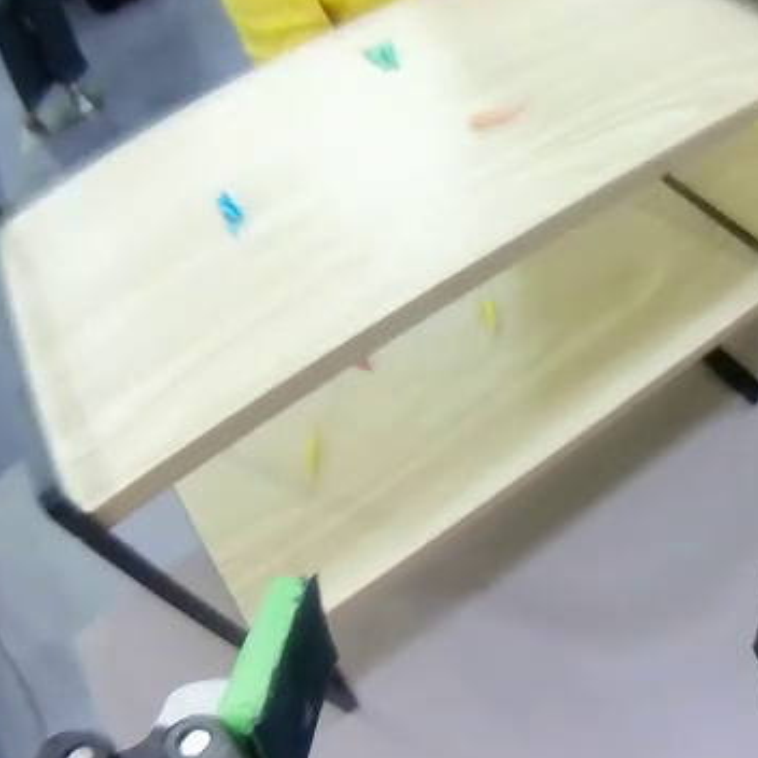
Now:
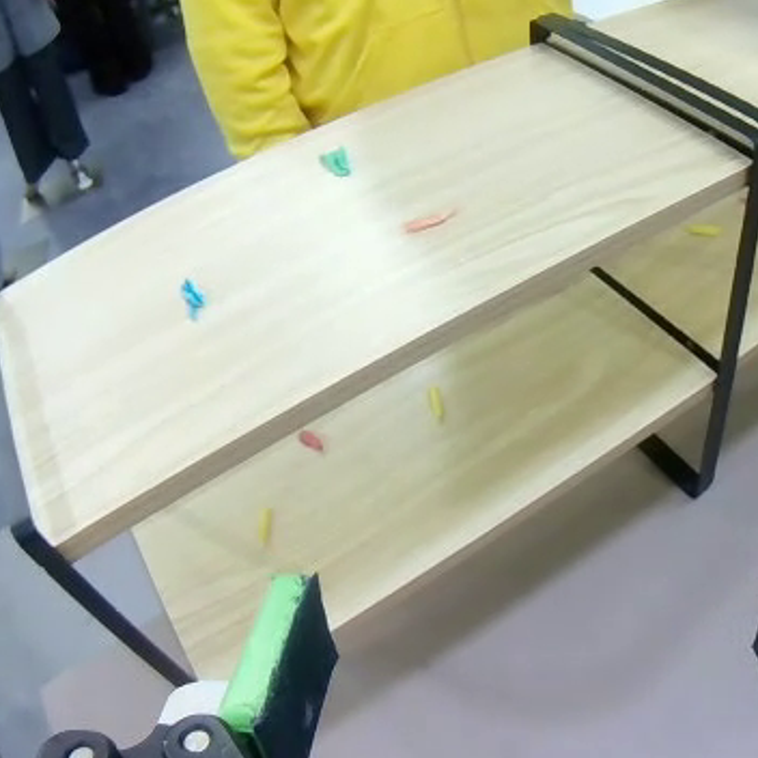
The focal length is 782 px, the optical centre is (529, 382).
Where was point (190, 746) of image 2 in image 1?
on the gripper
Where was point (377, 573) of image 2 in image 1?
[438, 503]
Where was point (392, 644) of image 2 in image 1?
[445, 572]
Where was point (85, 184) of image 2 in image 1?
[85, 107]
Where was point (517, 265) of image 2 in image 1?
[601, 164]
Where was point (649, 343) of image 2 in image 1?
[713, 246]
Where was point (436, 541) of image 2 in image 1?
[499, 466]
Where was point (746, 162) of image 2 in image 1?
out of view
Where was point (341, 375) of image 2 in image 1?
[412, 293]
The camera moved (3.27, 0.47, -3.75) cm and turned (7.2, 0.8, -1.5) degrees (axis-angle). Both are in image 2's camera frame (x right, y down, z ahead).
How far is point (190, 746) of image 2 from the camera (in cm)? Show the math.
In image 1: it moves with the camera, so can't triangulate
Depth by eye ≈ 8.9 cm
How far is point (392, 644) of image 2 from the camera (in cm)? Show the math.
In image 1: (445, 572)
Lens distortion: too large to triangulate
Depth by eye ≈ 59.3 cm
